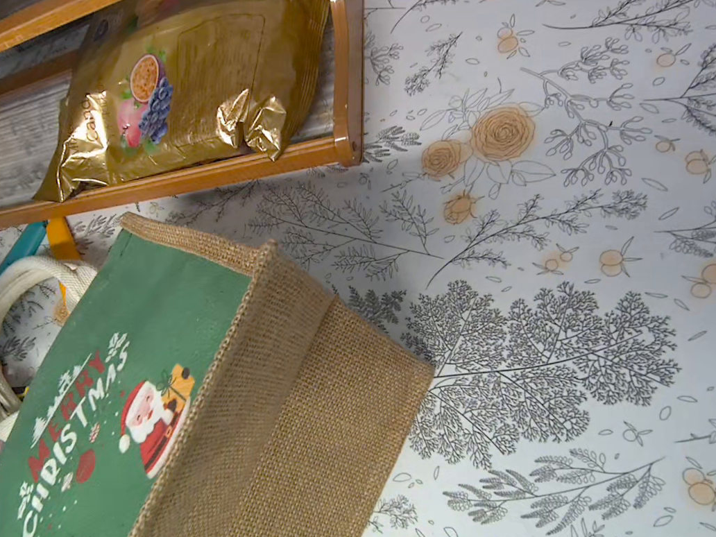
Next: the spot at pixel (434, 182) or the spot at pixel (662, 349), which is closer to the camera?
Answer:
The spot at pixel (662, 349)
Has the spot at pixel (488, 19) got more than 0.9 metres of space between it and the camera?
Answer:
No
How far apart, point to point, are the spot at pixel (326, 208) and the spot at pixel (167, 29)?
Answer:
0.197 metres
Out of the spot at pixel (293, 13) and the spot at pixel (273, 335), which one is the farther away?
Answer:
The spot at pixel (293, 13)
Calculate the distance from the spot at pixel (273, 335) to the spot at pixel (662, 349).
Answer:
0.220 metres
Between the spot at pixel (488, 19) and the spot at pixel (293, 13), how far is it?
Answer:
0.145 metres
please estimate depth for the spot at pixel (326, 208)
Answer:
0.369 metres
